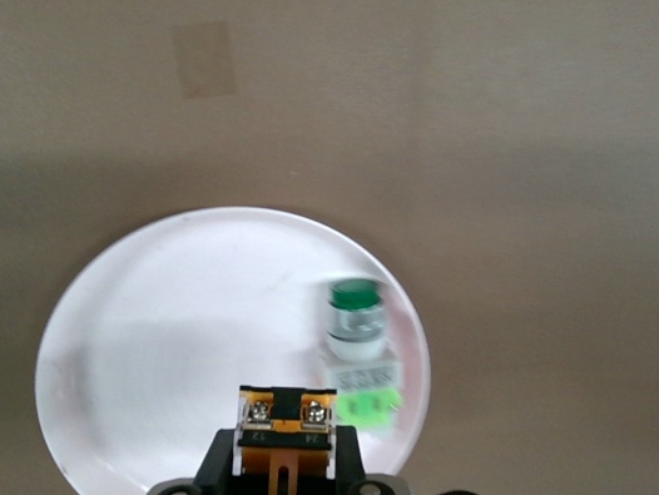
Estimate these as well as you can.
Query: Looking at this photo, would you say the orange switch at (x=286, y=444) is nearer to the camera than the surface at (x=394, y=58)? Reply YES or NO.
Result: YES
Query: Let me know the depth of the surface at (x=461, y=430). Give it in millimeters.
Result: 274 mm
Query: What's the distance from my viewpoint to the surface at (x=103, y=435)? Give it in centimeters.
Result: 23.4 cm
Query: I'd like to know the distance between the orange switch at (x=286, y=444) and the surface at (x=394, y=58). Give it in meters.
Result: 0.171 m
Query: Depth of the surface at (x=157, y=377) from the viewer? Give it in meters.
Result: 0.234 m
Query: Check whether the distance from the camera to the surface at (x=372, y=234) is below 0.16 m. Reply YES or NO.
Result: NO
